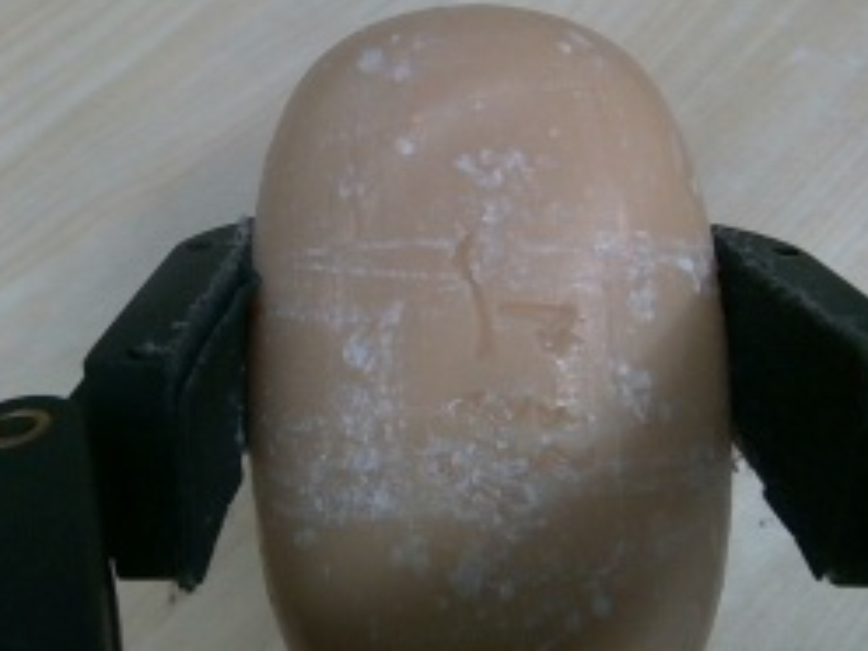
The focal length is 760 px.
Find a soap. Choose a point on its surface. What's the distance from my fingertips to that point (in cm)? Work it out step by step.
Where the fingertips would meet: pixel (485, 274), depth ≈ 11.2 cm
Soap: pixel (491, 421), depth ≈ 7.4 cm
Ahead = object depth - fingertip depth = 7.4 - 11.2 = -3.8 cm
Right of the fingertips ≈ -0.3 cm
Down from the fingertips ≈ 1.2 cm
Distance = √(ahead² + right² + down²) = √((-3.8)² + (-0.3)² + 1.2²) = 4.0 cm
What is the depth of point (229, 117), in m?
0.183
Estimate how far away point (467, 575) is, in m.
0.072
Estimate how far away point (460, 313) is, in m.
0.077
